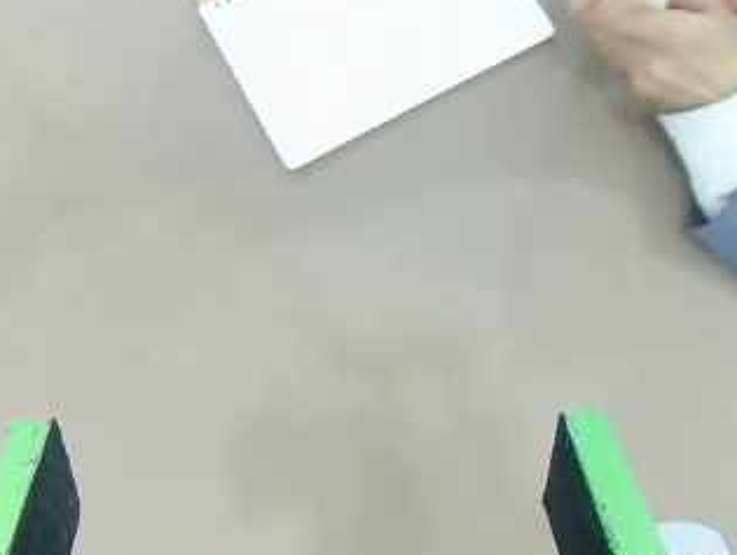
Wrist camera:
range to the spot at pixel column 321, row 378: 52.3cm
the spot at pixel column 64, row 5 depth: 57.7cm
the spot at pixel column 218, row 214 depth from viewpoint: 54.4cm
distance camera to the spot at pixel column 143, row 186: 54.9cm
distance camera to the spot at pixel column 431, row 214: 54.2cm
